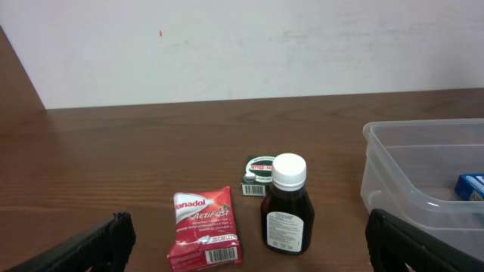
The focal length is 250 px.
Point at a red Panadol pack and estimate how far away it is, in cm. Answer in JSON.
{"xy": [206, 248], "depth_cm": 23.7}
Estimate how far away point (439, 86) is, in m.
0.589
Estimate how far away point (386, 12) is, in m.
0.510
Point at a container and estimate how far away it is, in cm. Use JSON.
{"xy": [420, 151], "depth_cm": 30.0}
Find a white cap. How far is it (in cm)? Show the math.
Pixel: (288, 163)
Edge pixels: (288, 153), (288, 190)
Size in the image = 190 − 153 = 37 px
True size ≈ 3.3 cm
Depth = focal length × true size / size in the image = 250 × 3.3 / 37 = 22.3 cm
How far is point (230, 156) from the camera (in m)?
0.416
